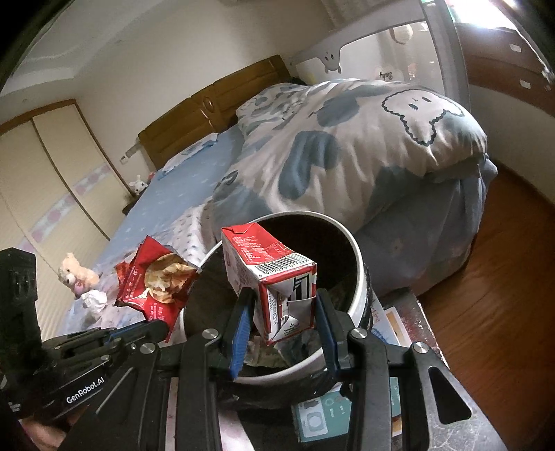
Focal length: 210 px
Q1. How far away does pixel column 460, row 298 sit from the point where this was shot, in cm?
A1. 55.0

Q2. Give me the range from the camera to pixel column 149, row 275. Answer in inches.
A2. 5.8

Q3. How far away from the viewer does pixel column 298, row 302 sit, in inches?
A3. 4.3

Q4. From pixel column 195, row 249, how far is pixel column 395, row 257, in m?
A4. 0.404

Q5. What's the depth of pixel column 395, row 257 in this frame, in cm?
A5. 42.3

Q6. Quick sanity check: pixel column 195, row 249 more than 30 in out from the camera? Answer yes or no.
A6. no

